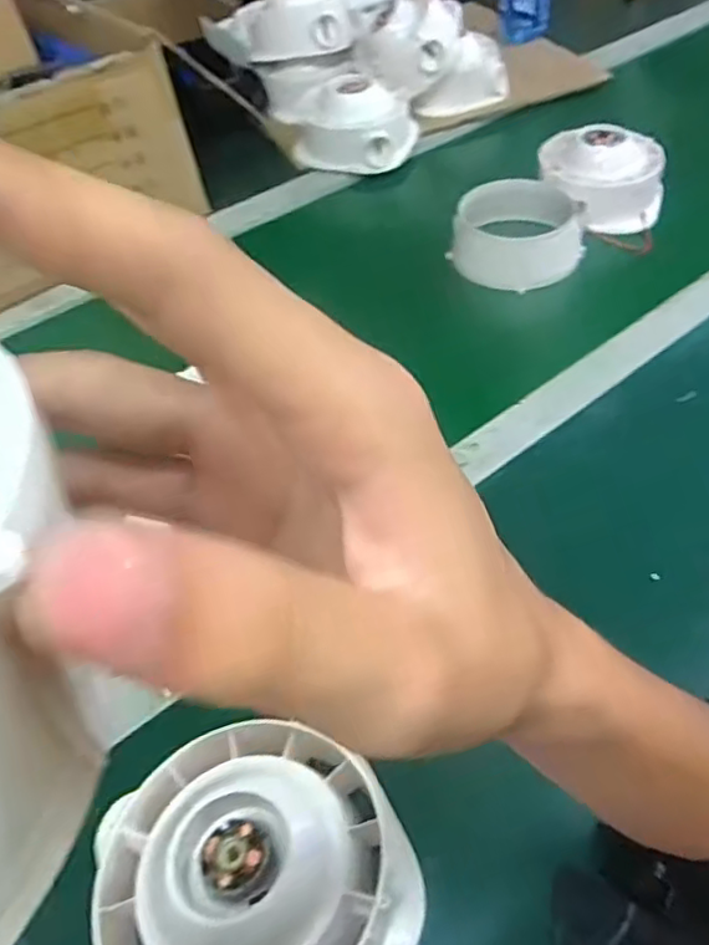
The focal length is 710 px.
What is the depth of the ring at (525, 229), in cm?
69.9
